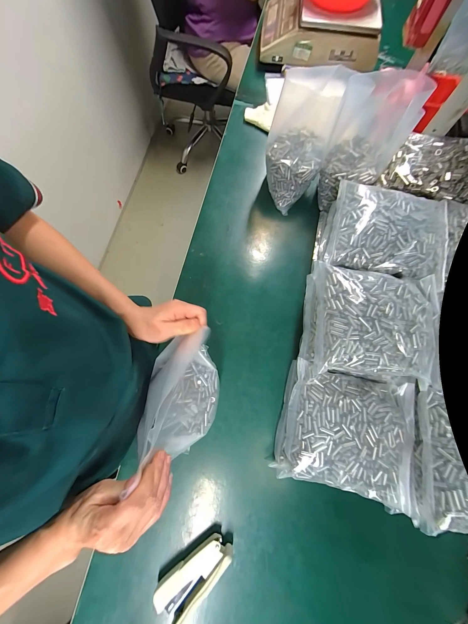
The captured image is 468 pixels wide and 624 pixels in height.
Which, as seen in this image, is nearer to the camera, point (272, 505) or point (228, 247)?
point (272, 505)

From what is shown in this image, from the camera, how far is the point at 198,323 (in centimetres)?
29.9

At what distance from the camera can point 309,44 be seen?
0.606 meters

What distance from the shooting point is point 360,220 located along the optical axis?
396mm

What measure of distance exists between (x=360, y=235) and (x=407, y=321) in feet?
0.511

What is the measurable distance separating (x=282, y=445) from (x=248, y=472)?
0.269 ft

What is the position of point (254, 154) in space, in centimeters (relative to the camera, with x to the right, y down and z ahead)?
(5.2, -39.5, 58.4)

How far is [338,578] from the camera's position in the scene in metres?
0.370

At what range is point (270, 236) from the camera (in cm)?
53.7

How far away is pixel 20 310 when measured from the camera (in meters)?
0.138

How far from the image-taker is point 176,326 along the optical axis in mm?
301

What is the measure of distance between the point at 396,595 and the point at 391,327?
16.63 inches

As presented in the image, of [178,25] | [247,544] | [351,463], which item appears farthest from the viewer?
[178,25]

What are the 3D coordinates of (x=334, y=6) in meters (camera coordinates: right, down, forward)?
(0.255, -0.775, 0.592)

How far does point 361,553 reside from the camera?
1.249 feet

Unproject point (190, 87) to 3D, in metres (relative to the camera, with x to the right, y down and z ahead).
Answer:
(-0.202, -1.040, 1.079)

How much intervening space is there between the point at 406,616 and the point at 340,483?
245 mm

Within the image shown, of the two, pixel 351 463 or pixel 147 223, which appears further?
pixel 147 223

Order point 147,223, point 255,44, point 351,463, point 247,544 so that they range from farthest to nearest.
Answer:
point 147,223
point 255,44
point 247,544
point 351,463

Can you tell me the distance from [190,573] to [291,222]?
670 mm

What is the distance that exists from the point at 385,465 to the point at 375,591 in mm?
213

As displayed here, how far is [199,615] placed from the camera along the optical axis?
351 mm

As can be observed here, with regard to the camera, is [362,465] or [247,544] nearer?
[362,465]
